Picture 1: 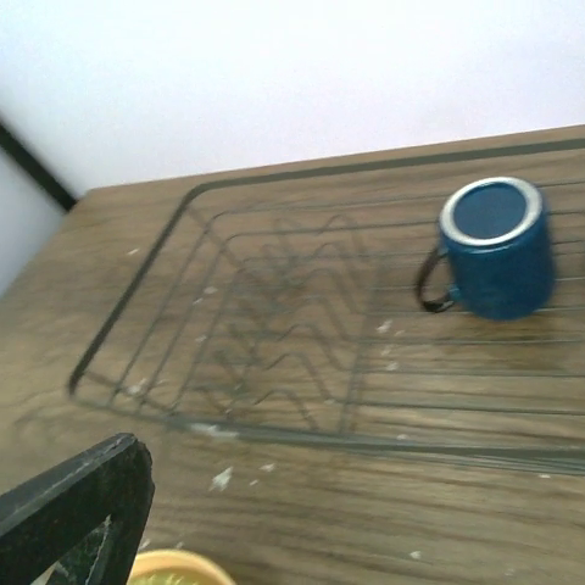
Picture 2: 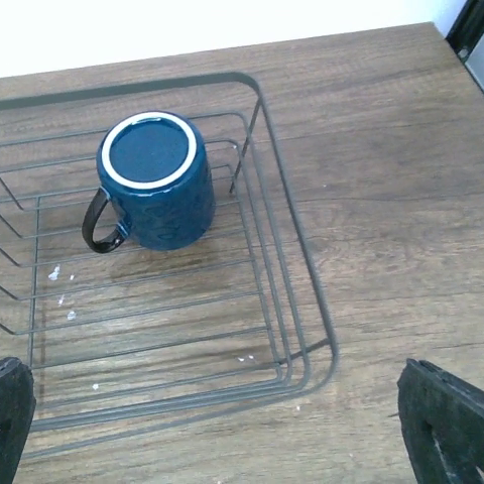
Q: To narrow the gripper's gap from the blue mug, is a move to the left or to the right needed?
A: left
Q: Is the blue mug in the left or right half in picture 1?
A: right
